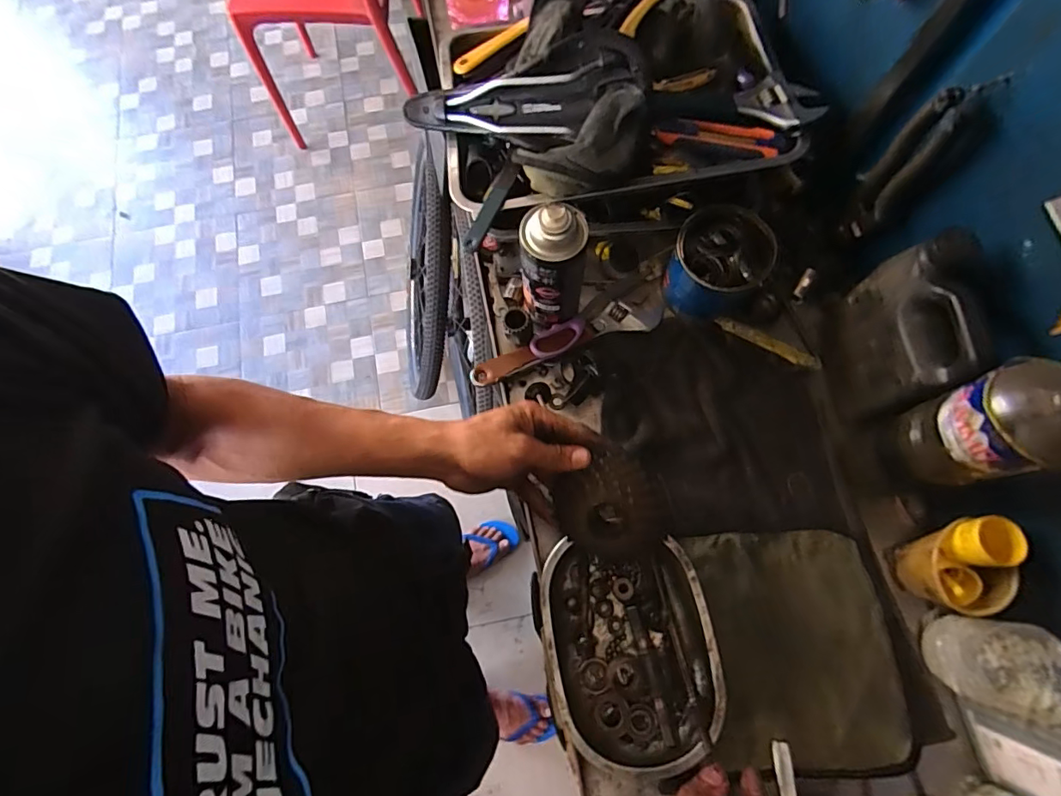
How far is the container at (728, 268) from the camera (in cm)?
56.2
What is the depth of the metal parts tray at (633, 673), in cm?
49.0
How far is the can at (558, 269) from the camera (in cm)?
52.4
